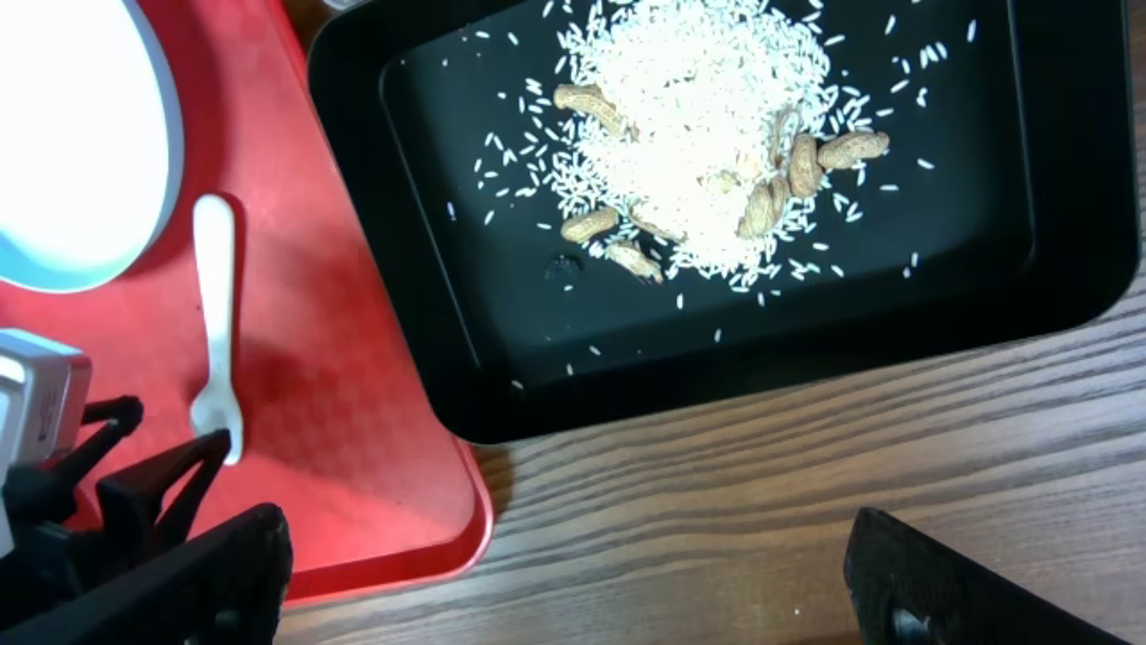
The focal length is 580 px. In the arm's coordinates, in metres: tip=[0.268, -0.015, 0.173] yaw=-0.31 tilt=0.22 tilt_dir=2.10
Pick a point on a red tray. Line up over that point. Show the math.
Red tray: at (355, 459)
Going straight down, the gripper lands at: (634, 288)
Error right in the picture ~ -0.152 m
Error up in the picture ~ -0.105 m
Picture right, in the arm's axes = (cos(yaw), sin(yaw)) = (cos(-0.31), sin(-0.31)) = (0.952, -0.305)
Picture up, in the arm's axes = (-sin(yaw), cos(yaw)) = (0.305, 0.952)
Move = error right * picture right + error up * picture up = -0.152 * (0.952, -0.305) + (-0.105) * (0.305, 0.952) = (-0.177, -0.054) m
New position = tip + move = (0.268, -0.015) + (-0.177, -0.054) = (0.091, -0.069) m
Distance to move = sqrt((-0.177)**2 + (-0.054)**2) = 0.185 m
Lined up before moving (within 0.02 m)? 0.185 >= 0.02, so no
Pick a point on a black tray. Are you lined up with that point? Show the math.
Black tray: at (1025, 230)
Going straight down, the gripper lands at: (634, 288)
Error right in the picture ~ 0.155 m
Error up in the picture ~ 0.032 m
Picture right, in the arm's axes = (cos(yaw), sin(yaw)) = (cos(-0.31), sin(-0.31)) = (0.952, -0.305)
Picture up, in the arm's axes = (-sin(yaw), cos(yaw)) = (0.305, 0.952)
Move = error right * picture right + error up * picture up = 0.155 * (0.952, -0.305) + 0.032 * (0.305, 0.952) = (0.157, -0.017) m
New position = tip + move = (0.268, -0.015) + (0.157, -0.017) = (0.425, -0.032) m
Distance to move = sqrt(0.157**2 + (-0.017)**2) = 0.158 m
Lined up (within 0.02 m)? 0.158 >= 0.02, so no
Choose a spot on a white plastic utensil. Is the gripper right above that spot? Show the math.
White plastic utensil: at (217, 412)
Going straight down, the gripper lands at: (634, 288)
Error right in the picture ~ -0.232 m
Error up in the picture ~ -0.082 m
Picture right, in the arm's axes = (cos(yaw), sin(yaw)) = (cos(-0.31), sin(-0.31)) = (0.952, -0.305)
Picture up, in the arm's axes = (-sin(yaw), cos(yaw)) = (0.305, 0.952)
Move = error right * picture right + error up * picture up = -0.232 * (0.952, -0.305) + (-0.082) * (0.305, 0.952) = (-0.246, -0.007) m
New position = tip + move = (0.268, -0.015) + (-0.246, -0.007) = (0.022, -0.022) m
Distance to move = sqrt((-0.246)**2 + (-0.007)**2) = 0.246 m
Lined up (within 0.02 m)? 0.246 >= 0.02, so no
